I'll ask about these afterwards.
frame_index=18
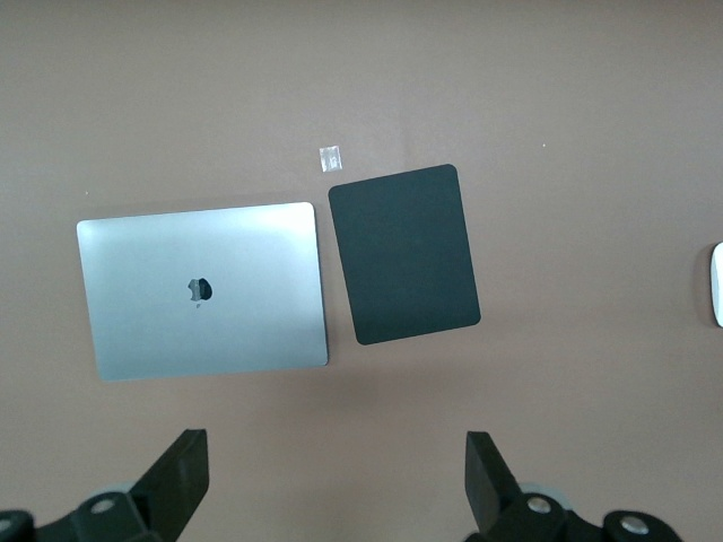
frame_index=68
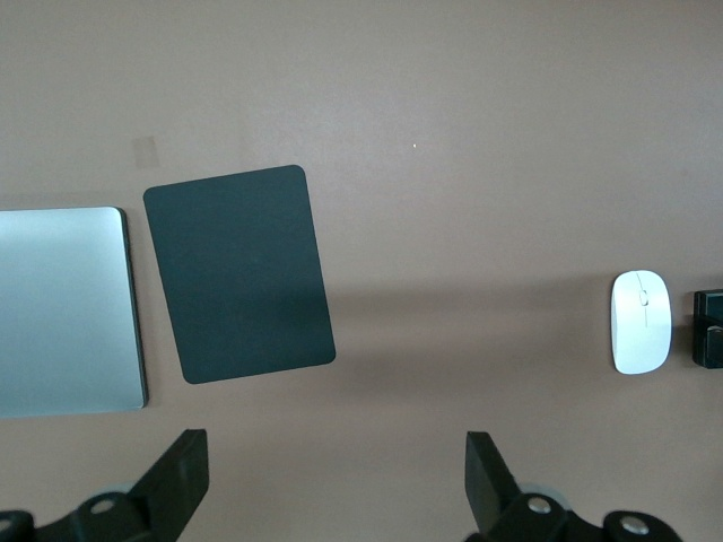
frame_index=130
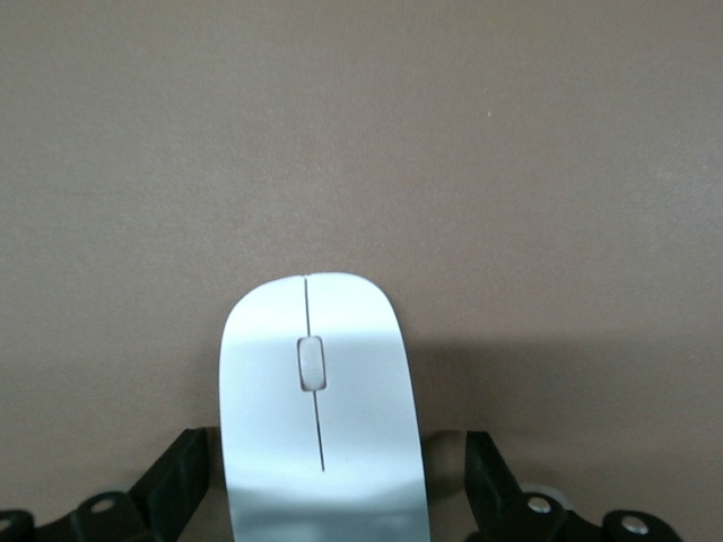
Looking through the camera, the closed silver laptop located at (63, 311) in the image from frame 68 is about 17.2 in away.
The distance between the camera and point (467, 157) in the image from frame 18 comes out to 21.4 in.
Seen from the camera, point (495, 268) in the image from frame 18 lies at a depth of 22.0 in.
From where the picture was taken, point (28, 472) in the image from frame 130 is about 5.8 in away.
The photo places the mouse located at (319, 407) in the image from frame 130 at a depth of 5.1 in.
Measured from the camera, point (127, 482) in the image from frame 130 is 5.8 in away.
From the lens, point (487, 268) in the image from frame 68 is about 18.0 in away.
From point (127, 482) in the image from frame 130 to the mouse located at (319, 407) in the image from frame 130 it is 3.0 in.
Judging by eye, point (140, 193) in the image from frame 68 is 17.1 in from the camera.
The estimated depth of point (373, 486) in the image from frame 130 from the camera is 5.0 in.
